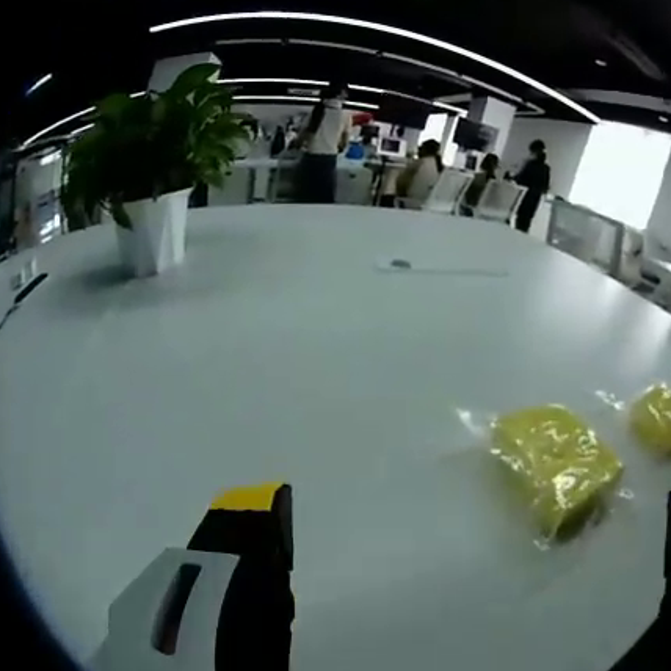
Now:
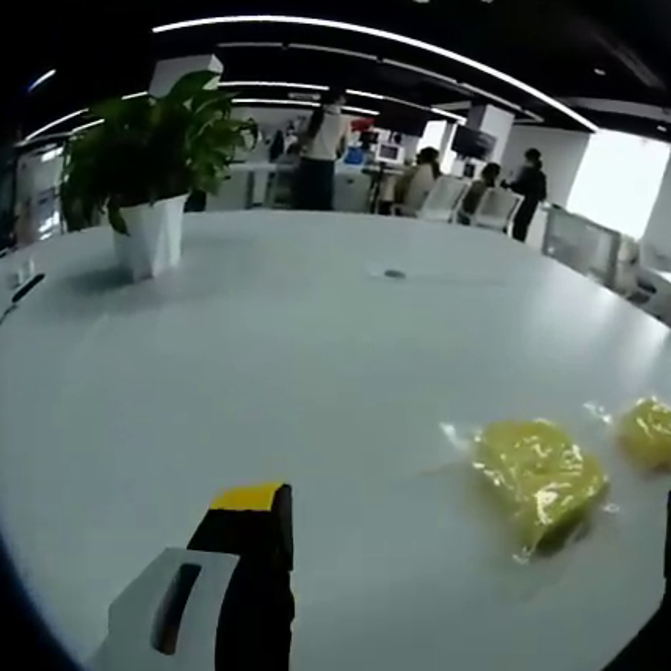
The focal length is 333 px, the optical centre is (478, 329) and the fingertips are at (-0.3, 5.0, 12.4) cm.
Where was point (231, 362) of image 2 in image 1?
[237, 355]
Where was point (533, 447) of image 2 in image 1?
[549, 432]
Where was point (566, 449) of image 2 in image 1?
[582, 434]
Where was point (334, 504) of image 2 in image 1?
[344, 494]
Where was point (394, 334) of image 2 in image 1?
[402, 324]
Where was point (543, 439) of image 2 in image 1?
[559, 424]
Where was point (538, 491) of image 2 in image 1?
[556, 476]
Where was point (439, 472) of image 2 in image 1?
[452, 460]
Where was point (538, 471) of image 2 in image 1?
[555, 456]
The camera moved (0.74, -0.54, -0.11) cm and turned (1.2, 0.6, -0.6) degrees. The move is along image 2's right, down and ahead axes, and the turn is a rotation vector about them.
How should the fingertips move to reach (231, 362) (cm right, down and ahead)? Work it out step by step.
In image 1: (237, 355)
Lens distortion: too large to triangulate
Depth by eye ≈ 24.3 cm
Right of the camera ≈ -22.9 cm
Down from the camera ≈ 3.1 cm
From the fingertips = (right, down, depth) - fingertips = (-22.9, 3.1, 24.3) - (-0.3, 5.0, 12.4) = (-22.6, -1.9, 11.9) cm
Would closing now pinch that exact spot? no
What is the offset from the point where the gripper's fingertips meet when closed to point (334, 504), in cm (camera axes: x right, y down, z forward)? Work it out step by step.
In image 1: (344, 494)
Lens distortion: too large to triangulate
Depth by eye ≈ 17.8 cm
Right of the camera ≈ -9.3 cm
Down from the camera ≈ 11.2 cm
From the fingertips = (right, down, depth) - fingertips = (-9.3, 11.2, 17.8) - (-0.3, 5.0, 12.4) = (-9.0, 6.2, 5.4) cm
Would closing now pinch that exact spot? no
